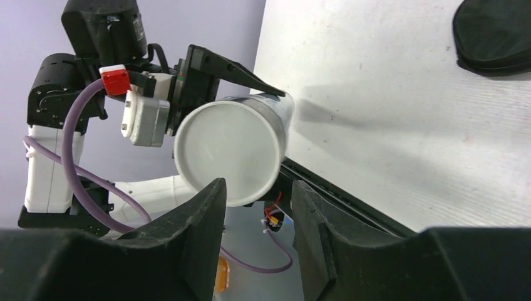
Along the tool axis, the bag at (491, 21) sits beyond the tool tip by 0.18 m.
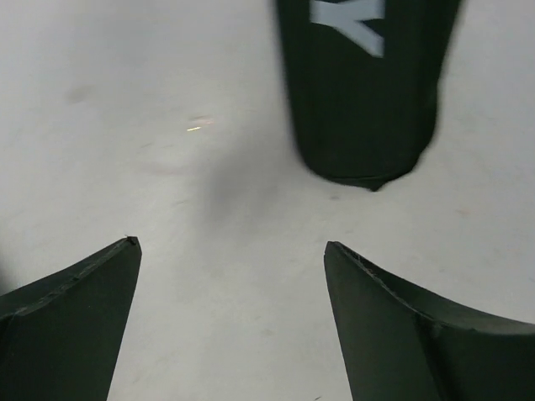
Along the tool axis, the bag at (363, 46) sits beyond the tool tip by 0.20 m.
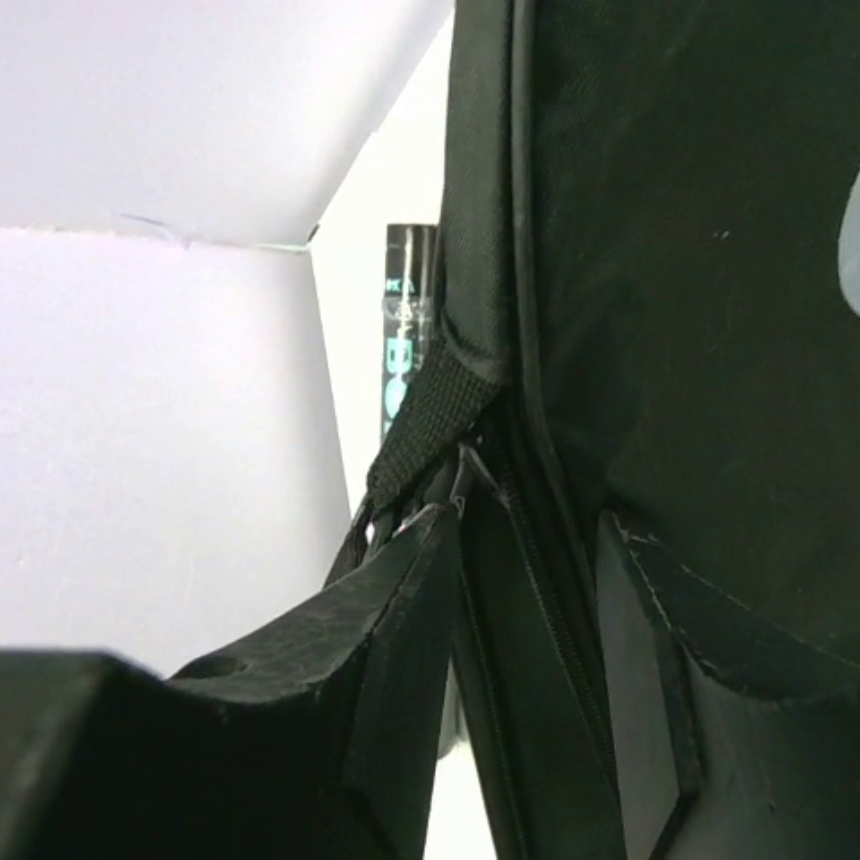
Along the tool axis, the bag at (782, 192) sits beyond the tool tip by 0.06 m.
